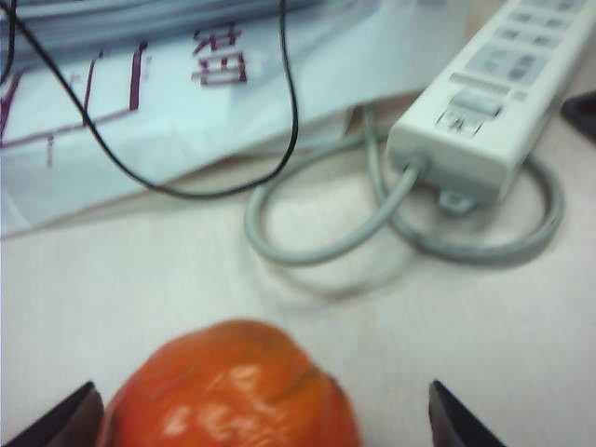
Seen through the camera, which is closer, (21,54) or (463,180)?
(463,180)

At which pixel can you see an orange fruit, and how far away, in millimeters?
(232, 386), 80 millimeters

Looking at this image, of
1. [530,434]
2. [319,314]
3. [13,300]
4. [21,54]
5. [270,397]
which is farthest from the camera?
[21,54]

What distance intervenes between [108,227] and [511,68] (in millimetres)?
234

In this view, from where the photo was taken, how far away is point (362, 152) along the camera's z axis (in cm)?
25.5

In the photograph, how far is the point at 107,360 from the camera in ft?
0.63

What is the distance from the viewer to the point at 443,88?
21.3 centimetres

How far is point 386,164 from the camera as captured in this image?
0.792 ft

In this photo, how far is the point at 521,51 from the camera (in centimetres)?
22.9

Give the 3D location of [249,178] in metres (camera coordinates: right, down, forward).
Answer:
(-0.032, -0.026, 0.249)

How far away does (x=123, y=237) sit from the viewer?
236 millimetres

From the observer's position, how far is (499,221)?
8.31 inches

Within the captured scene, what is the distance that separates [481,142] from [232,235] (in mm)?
131

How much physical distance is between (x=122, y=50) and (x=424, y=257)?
256mm

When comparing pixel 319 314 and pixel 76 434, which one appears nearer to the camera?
pixel 76 434

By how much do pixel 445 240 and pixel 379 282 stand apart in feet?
0.13

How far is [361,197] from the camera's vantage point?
233 millimetres

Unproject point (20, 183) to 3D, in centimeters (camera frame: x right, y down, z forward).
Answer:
(-16.8, -2.3, 25.2)
